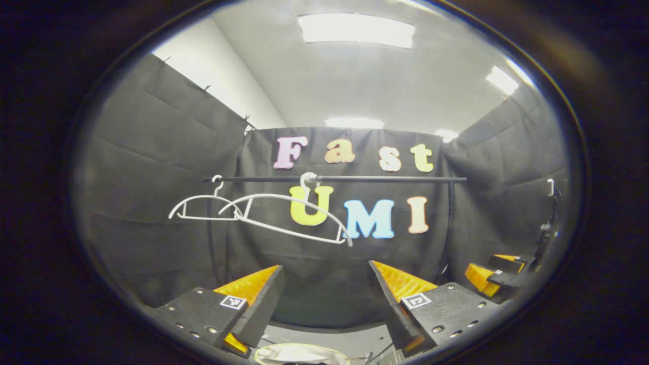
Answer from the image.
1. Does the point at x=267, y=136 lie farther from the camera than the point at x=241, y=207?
yes
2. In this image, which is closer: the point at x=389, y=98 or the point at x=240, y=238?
the point at x=240, y=238
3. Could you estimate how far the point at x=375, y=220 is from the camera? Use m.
1.062m
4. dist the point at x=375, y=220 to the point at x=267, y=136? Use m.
1.245m
